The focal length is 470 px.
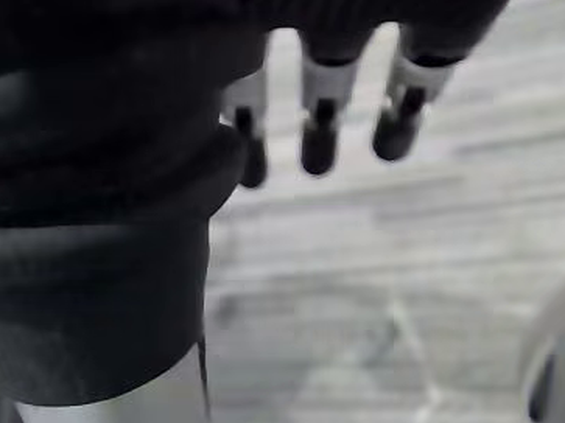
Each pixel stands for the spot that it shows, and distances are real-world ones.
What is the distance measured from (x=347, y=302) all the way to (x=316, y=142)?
0.434 m

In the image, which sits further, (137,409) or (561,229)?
(561,229)

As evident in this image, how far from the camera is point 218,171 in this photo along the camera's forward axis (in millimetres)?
65

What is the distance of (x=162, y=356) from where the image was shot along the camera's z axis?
6.7 cm

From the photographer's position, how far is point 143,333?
6.3cm

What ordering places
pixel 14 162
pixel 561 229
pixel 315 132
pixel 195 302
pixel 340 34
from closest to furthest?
1. pixel 14 162
2. pixel 195 302
3. pixel 340 34
4. pixel 315 132
5. pixel 561 229

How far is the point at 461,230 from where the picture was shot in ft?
1.838

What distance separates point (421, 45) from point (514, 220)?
1.620 ft

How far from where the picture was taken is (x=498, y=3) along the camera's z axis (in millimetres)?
94

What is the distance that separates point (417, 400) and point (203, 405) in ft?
1.728

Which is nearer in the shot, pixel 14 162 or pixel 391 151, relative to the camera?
pixel 14 162

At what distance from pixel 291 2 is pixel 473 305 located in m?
0.529

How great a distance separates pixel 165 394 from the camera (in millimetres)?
70

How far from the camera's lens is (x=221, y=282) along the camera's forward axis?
64.3cm

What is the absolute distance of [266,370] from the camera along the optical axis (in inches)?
23.79

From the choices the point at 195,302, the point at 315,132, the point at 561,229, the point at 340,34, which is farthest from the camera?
the point at 561,229

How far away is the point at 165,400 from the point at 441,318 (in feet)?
1.747

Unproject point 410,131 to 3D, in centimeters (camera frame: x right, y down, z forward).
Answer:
(4.6, -2.9, 17.2)

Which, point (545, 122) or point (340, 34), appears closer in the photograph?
point (340, 34)

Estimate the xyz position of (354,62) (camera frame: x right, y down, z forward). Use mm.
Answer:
(20, -41, 132)

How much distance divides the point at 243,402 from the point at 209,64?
610 millimetres

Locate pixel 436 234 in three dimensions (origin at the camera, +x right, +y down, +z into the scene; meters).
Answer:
(0.184, 0.028, 0.568)

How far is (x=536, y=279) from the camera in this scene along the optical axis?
20.83 inches
